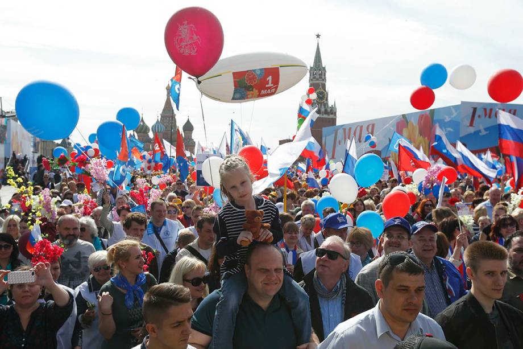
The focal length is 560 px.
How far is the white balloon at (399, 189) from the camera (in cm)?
1015.2
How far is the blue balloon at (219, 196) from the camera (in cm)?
989.8
